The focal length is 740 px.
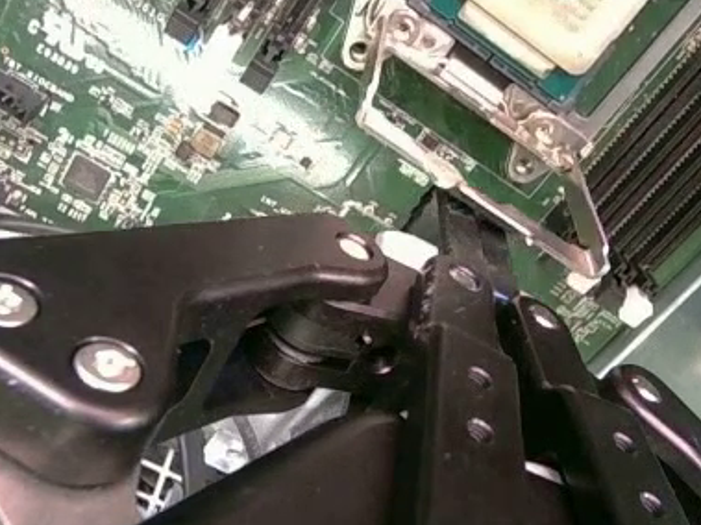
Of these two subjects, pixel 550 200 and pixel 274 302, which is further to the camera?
pixel 550 200

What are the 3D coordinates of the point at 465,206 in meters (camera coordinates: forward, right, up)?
(0.161, 0.025, 0.012)

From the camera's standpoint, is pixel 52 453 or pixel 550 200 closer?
pixel 52 453

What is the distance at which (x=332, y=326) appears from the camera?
0.112 meters

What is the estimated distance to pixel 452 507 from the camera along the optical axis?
6.8 cm

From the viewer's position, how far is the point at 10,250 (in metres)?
0.079

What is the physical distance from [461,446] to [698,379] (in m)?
0.144

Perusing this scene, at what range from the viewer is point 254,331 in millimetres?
109

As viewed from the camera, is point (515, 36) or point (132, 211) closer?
point (515, 36)

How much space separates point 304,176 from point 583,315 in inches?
3.87

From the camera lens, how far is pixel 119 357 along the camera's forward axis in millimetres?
73

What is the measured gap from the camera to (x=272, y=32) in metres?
0.186

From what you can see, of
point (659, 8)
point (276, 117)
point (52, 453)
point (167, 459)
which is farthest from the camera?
point (167, 459)

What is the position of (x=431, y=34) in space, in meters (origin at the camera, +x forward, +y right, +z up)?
(0.184, 0.021, 0.057)

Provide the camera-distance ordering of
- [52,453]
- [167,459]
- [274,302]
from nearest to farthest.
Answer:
1. [52,453]
2. [274,302]
3. [167,459]

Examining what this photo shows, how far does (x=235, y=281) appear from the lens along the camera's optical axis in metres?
0.094

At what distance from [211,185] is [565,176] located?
10.0cm

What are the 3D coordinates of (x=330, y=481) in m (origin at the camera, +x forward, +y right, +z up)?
(0.074, -0.002, -0.022)

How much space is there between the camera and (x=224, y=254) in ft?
0.323

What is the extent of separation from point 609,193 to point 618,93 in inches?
1.16

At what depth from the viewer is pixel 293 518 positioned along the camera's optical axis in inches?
2.68

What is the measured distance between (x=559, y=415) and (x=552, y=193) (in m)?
0.122
